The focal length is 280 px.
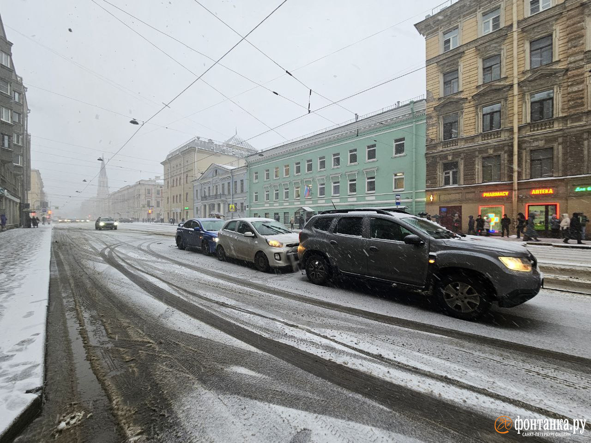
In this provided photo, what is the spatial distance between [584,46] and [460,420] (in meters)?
25.1

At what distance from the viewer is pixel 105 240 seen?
1584 cm

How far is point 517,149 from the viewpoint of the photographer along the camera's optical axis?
18.9m

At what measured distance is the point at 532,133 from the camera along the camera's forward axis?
726 inches

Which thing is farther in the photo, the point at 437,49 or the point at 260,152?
the point at 260,152

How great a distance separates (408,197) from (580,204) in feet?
35.7

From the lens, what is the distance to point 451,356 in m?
2.94

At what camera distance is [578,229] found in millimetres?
14328

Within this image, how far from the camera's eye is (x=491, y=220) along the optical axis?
65.7ft

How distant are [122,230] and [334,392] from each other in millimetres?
30774

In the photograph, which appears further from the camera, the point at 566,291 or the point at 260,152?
the point at 260,152

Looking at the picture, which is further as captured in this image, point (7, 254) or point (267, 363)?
point (7, 254)

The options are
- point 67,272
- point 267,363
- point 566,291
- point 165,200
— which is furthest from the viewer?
point 165,200

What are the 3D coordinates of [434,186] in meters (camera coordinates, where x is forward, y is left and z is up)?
(23.17, -11.64, 2.96)

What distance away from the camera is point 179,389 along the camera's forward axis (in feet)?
7.67

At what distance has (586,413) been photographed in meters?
2.09

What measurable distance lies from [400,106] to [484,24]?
779 cm

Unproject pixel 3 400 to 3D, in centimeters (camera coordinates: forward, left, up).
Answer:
(205, 216, -133)

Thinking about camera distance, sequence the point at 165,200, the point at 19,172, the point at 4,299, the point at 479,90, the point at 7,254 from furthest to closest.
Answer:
the point at 165,200 → the point at 19,172 → the point at 479,90 → the point at 7,254 → the point at 4,299

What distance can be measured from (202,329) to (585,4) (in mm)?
27249

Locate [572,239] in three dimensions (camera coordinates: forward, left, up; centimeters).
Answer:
(1678, -1682, -111)

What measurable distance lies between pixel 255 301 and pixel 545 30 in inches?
1015

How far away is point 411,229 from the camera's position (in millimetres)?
4711
